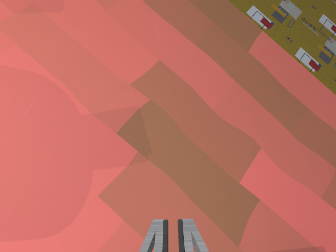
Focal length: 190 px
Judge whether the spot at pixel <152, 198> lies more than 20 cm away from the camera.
Nope
